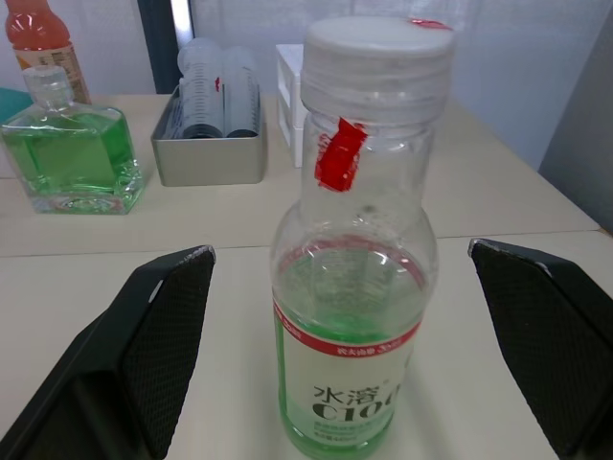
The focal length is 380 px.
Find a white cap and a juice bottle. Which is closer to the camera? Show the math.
White cap: at (371, 69), depth ≈ 8.0 cm
Juice bottle: at (39, 35), depth ≈ 41.7 cm
Comparison: 8.0 < 41.7
Closer to the camera: white cap
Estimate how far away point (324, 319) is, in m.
0.131
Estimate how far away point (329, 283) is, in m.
0.129
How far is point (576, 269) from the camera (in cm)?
7.2
